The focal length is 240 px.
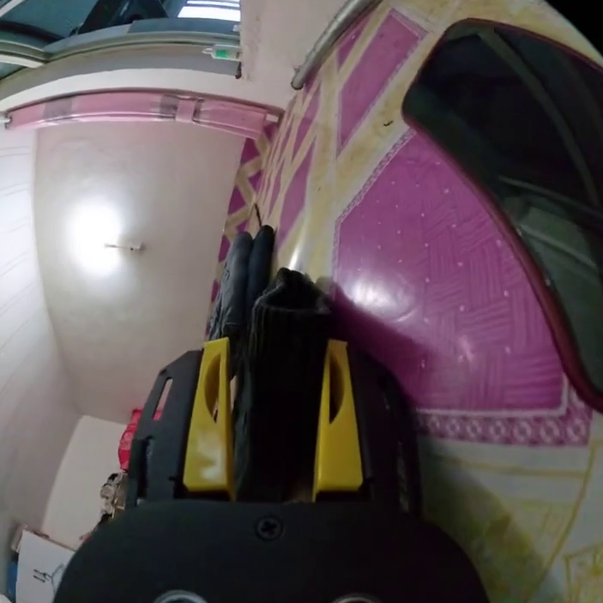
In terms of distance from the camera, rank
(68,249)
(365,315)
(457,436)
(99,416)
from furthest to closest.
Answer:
(99,416), (68,249), (365,315), (457,436)

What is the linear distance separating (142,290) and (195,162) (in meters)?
1.299

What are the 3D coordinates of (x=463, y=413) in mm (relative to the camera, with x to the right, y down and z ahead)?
(67, 42, 79)

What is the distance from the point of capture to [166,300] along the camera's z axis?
2.180m

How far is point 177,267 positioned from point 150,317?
26.07 inches

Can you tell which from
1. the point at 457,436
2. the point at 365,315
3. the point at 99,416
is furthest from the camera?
the point at 99,416

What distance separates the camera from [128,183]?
5.324 ft

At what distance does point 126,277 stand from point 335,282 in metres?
2.468

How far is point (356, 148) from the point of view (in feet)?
0.778

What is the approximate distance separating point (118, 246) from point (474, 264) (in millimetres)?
2517

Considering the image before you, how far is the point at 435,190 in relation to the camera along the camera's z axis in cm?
12.3

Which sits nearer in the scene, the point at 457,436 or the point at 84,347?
the point at 457,436

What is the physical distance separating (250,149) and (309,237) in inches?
72.49

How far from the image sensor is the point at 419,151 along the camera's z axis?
13.9 cm

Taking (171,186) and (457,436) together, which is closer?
(457,436)

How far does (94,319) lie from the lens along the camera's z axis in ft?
6.765

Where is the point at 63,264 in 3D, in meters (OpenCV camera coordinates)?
(-2.385, -0.495, 1.714)

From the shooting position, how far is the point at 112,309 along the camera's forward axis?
6.815 ft

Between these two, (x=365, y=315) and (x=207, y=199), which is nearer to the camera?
(x=365, y=315)

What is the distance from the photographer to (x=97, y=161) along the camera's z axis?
1.444 metres

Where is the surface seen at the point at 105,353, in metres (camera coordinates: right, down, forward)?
(-2.369, 0.553, 2.274)

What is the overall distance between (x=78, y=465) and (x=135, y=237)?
3311 millimetres

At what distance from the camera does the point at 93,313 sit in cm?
203.2
